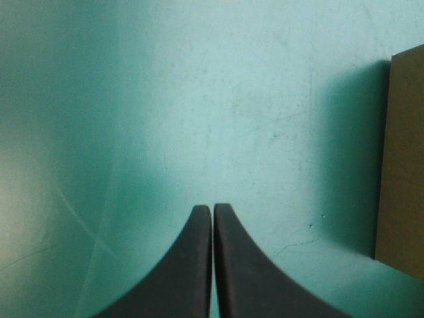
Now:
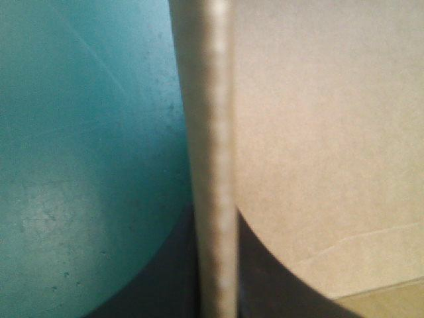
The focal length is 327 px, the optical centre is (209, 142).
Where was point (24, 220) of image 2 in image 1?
[313, 163]
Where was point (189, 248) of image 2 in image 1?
on the gripper
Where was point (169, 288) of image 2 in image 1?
on the gripper
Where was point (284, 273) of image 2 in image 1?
on the gripper
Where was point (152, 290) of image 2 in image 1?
on the gripper
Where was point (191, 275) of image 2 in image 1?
on the gripper
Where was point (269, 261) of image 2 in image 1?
on the gripper
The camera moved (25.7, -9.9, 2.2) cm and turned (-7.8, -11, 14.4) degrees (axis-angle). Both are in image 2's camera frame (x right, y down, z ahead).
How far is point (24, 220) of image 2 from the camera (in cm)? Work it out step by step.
Same point in image 1: (313, 163)
Lens distortion: small
With the camera's turn undone = (313, 163) rotated by (7.8, 11, -14.4) degrees = (384, 81)
Parallax in x = 384 - 24 = 360 px
Pixels from centre = 384 - 209 = 175 px
Depth = (focal length * move right - pixels from centre * move ahead) / parallax = (327 * 25.7 - 175 * 2.2) / 360 = (8403.9 - 385) / 360 = 8018.9 / 360 = 22.3 cm
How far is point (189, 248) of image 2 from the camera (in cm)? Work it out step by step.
Same point in image 1: it moves with the camera, so can't triangulate
Depth ≈ 8.6 cm
